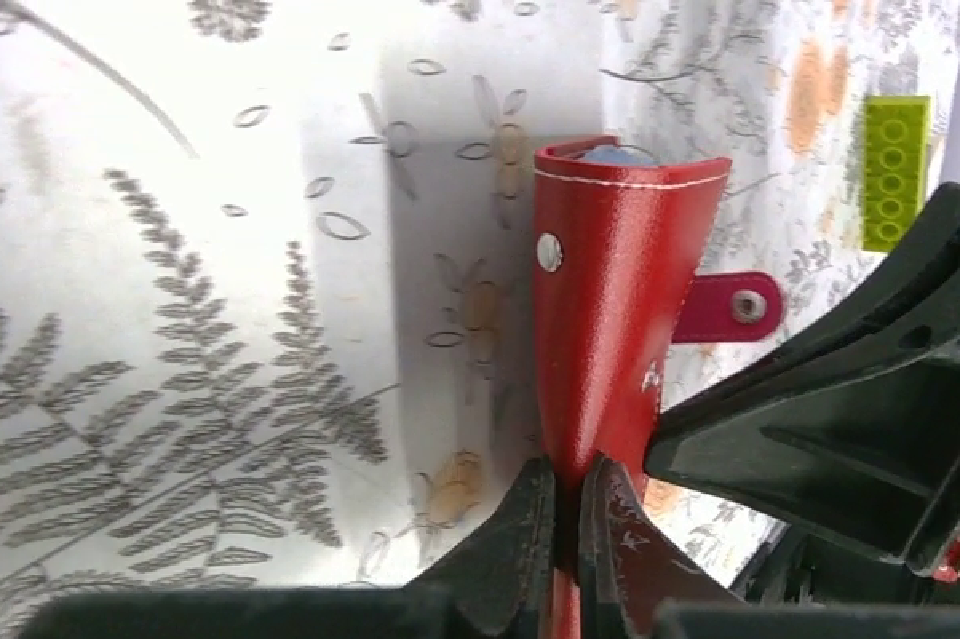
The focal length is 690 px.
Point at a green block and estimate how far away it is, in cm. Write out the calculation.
Pixel: (896, 168)
Edge pixels: (862, 172), (927, 175)
Apparent size = √((927 − 862)² + (175 − 172)²) = 65 px
Actual size ≈ 3.5 cm
Depth = focal length × actual size / apparent size = 690 × 3.5 / 65 = 37.2 cm
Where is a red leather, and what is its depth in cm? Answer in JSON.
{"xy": [614, 305], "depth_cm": 12.6}
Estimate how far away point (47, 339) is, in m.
0.09
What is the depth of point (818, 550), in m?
0.43
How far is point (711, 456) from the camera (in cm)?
19.2
